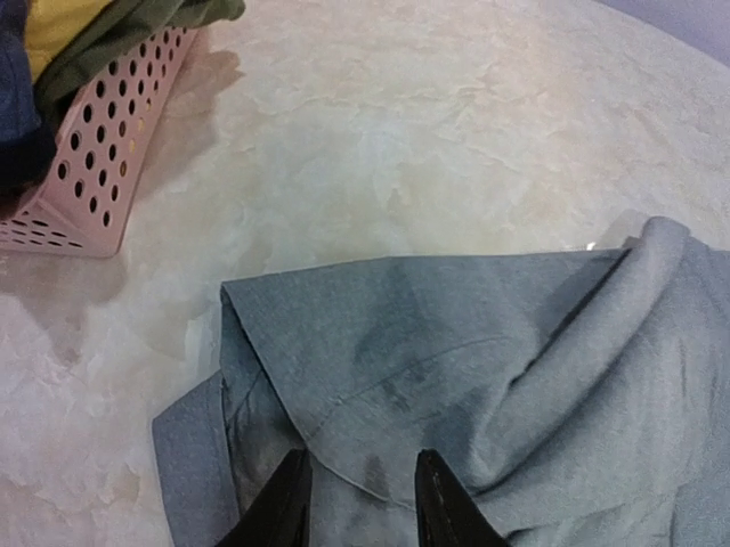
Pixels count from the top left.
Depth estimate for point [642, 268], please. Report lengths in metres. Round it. Point [642, 268] lies at roughly 0.18 metres from the camera.
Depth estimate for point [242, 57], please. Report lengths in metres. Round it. Point [242, 57] lies at roughly 0.24 metres from the camera.
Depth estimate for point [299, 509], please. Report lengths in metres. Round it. Point [299, 509] lies at roughly 0.08 metres from the camera.
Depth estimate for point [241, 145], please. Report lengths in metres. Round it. Point [241, 145] lies at roughly 0.21 metres from the camera.
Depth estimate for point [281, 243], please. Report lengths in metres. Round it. Point [281, 243] lies at roughly 0.20 metres from the camera.
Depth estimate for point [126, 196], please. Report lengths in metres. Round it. Point [126, 196] lies at roughly 0.18 metres from the camera.
